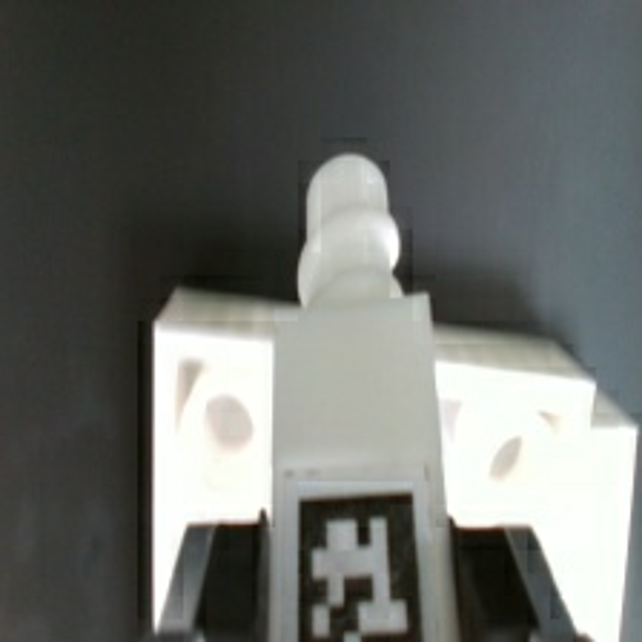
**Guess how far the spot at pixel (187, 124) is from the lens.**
The camera is 182 mm from the spot at pixel (187, 124).

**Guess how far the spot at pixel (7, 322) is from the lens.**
The camera is 189 mm from the spot at pixel (7, 322).

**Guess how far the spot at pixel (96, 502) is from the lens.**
The camera is 200 mm from the spot at pixel (96, 502).

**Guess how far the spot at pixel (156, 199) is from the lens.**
The camera is 185 mm from the spot at pixel (156, 199).

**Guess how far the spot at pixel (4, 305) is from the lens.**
The camera is 188 mm from the spot at pixel (4, 305).

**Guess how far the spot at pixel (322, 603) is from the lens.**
The camera is 74 mm from the spot at pixel (322, 603).

